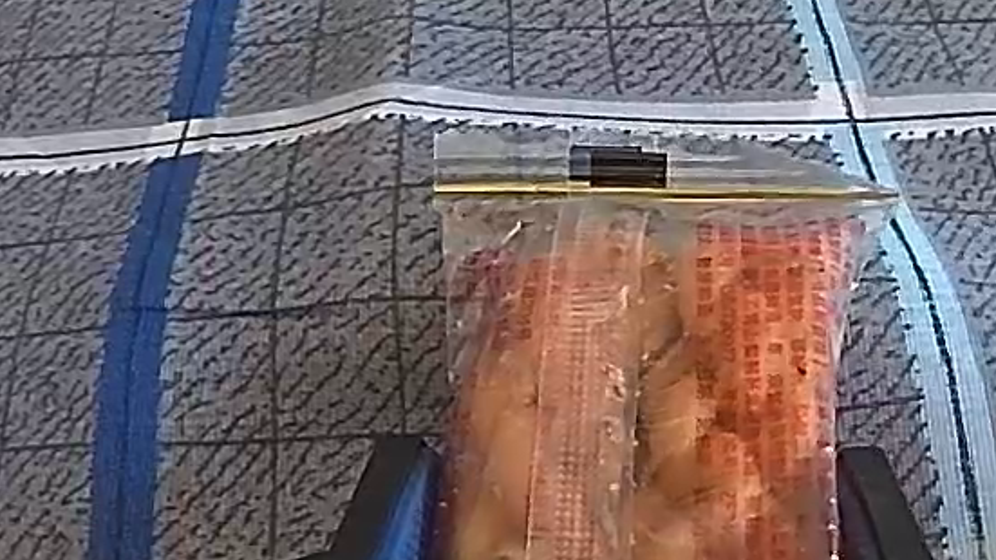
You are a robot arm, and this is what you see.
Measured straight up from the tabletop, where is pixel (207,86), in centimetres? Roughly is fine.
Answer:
0
